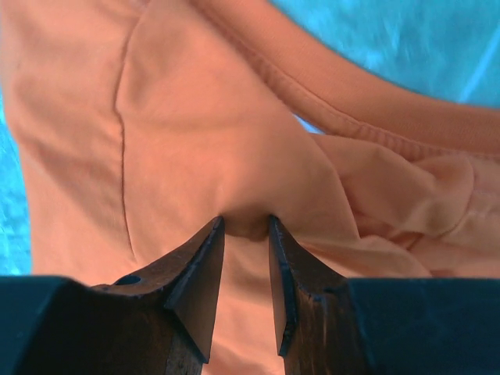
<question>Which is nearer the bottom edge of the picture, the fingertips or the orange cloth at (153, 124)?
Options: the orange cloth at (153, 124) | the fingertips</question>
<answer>the fingertips</answer>
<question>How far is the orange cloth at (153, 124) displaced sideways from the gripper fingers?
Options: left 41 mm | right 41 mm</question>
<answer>left 41 mm</answer>
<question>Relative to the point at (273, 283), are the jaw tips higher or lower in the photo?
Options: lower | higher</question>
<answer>higher</answer>
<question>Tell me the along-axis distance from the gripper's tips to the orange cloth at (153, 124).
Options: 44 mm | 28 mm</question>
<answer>28 mm</answer>
